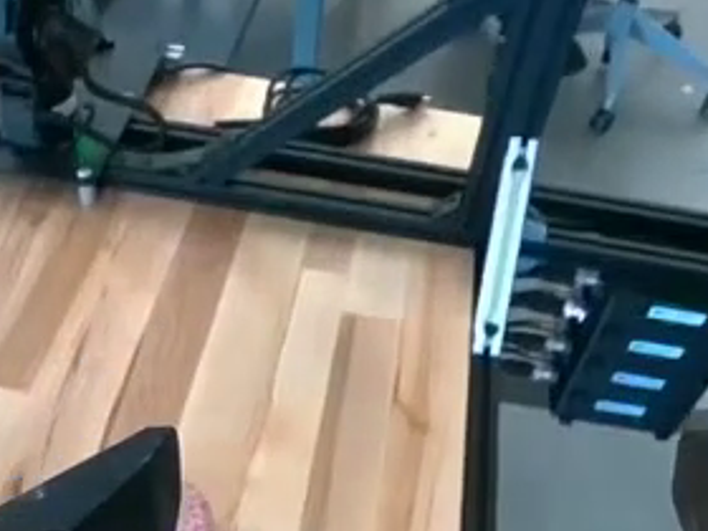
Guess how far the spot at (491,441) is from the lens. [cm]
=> 54.5 cm.
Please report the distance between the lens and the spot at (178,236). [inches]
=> 25.4 in.
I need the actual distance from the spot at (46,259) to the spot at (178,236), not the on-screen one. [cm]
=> 9.9 cm.
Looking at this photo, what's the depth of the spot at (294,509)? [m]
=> 0.489 m.
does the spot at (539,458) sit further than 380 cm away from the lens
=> Nope.
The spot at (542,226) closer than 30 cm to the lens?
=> Nope.
